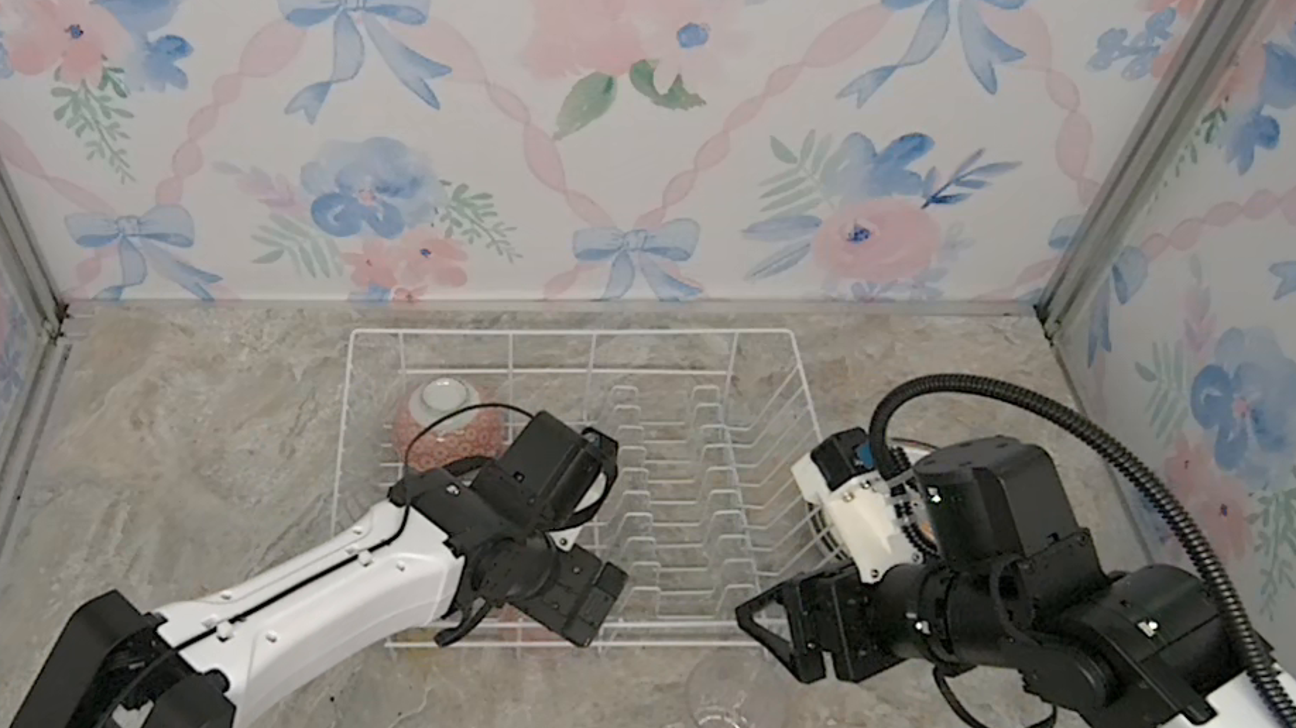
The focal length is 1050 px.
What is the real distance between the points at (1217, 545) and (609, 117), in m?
0.714
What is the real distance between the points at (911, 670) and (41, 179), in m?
1.004
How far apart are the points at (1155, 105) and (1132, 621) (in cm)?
76.8
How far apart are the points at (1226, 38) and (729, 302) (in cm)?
53.3
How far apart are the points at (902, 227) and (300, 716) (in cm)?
82.9
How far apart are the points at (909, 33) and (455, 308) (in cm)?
55.3
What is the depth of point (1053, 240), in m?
1.198
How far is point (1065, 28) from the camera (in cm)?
100.3
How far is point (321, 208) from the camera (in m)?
1.161
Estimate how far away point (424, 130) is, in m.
1.085
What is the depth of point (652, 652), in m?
0.960
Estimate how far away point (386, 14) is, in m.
0.990
